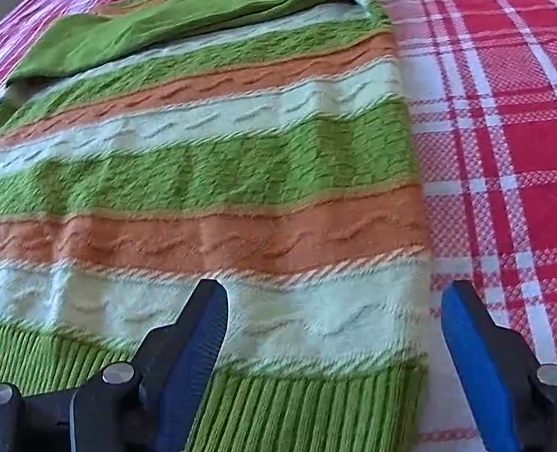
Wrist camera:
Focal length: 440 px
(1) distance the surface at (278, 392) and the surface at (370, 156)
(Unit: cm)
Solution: around 10.9 cm
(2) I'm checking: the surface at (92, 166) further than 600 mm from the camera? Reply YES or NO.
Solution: NO
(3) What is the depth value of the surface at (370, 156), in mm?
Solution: around 192 mm
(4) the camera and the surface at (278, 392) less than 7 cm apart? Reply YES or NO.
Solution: NO
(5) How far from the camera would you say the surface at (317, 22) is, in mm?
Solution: around 295 mm
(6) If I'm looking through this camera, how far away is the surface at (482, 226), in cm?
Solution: around 16.2 cm
